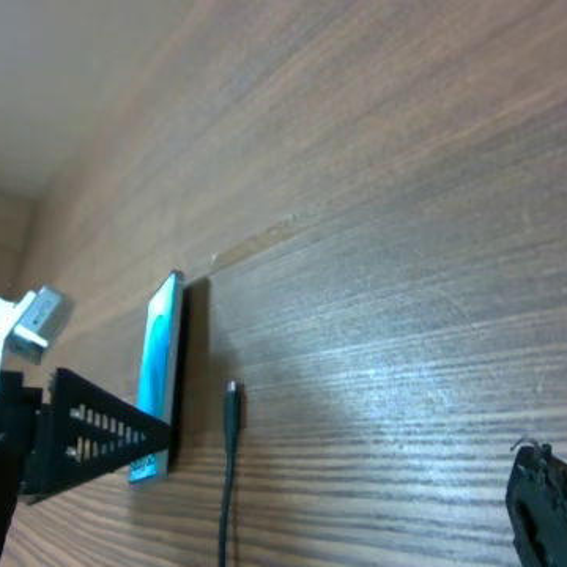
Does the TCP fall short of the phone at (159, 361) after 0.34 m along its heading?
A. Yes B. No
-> B. No
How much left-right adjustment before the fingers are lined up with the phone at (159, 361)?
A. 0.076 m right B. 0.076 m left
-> B. 0.076 m left
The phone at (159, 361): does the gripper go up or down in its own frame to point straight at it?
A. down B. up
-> A. down
